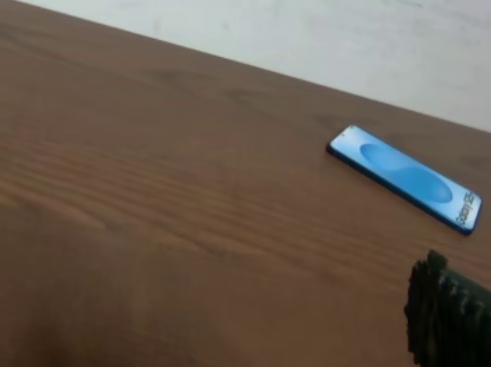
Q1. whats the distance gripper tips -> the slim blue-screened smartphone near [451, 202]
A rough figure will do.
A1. Something like 43 cm.

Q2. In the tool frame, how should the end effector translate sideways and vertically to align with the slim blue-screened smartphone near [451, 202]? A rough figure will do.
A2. The gripper should go 25 cm right and 19 cm down.

